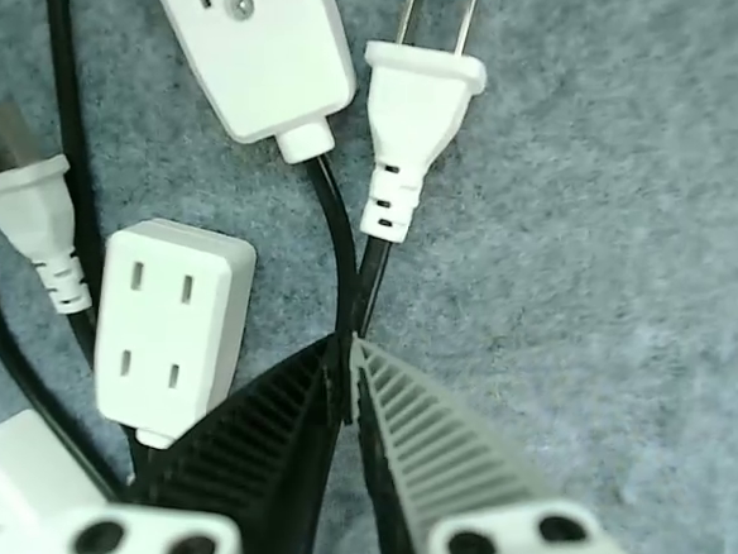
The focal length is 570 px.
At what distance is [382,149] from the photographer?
118 millimetres

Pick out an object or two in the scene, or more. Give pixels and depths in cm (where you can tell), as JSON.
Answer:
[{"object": "black cord", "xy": [370, 280]}, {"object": "white two-prong plug", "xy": [416, 95], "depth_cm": 11.4}]

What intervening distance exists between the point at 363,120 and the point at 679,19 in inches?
2.59

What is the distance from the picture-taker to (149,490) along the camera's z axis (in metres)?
0.084

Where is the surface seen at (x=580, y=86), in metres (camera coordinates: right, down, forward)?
(0.043, -0.039, 0.118)

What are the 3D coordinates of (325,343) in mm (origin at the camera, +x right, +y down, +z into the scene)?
(-10, 15, 127)

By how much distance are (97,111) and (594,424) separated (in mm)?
138

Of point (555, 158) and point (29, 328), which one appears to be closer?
point (555, 158)

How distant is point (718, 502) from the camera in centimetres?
14.1

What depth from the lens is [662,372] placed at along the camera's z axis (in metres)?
0.133

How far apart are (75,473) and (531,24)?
0.157m

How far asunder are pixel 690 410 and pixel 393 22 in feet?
0.358

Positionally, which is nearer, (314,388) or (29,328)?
(314,388)

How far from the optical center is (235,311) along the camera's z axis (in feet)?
0.433

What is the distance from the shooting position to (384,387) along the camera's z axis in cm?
11.2

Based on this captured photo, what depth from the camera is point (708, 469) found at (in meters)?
0.138

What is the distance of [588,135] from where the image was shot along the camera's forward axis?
0.396ft
